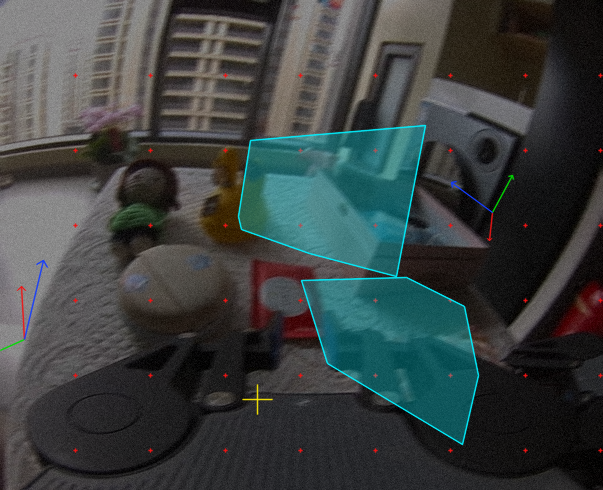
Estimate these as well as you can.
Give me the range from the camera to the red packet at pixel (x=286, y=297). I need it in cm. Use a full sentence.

From where the picture was taken, the red packet at pixel (x=286, y=297) is about 26.7 cm away.

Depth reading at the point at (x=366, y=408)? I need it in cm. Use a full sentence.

The point at (x=366, y=408) has a depth from the camera of 5.6 cm.

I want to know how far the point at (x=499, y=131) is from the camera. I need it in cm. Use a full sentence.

Relative to the camera, the point at (x=499, y=131) sits at a depth of 84.7 cm.

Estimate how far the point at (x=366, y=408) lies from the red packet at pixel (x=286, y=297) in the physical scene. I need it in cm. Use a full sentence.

The straight-line distance between the red packet at pixel (x=286, y=297) and the point at (x=366, y=408) is 21.3 cm.

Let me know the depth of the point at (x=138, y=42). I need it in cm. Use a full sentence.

The point at (x=138, y=42) has a depth from the camera of 123.2 cm.

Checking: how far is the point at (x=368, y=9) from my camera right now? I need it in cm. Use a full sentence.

The distance between the lens and the point at (x=368, y=9) is 149.9 cm.

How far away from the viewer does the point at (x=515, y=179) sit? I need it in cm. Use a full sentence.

The scene depth at the point at (x=515, y=179) is 83.0 cm.

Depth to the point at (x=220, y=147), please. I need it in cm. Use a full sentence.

The point at (x=220, y=147) has a depth from the camera of 179.3 cm.

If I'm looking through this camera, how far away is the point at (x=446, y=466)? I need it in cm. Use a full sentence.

The point at (x=446, y=466) sits 3.5 cm from the camera.

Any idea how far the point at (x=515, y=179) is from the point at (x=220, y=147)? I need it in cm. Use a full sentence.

distance from the point at (x=515, y=179) to the point at (x=220, y=147) is roughly 172.6 cm

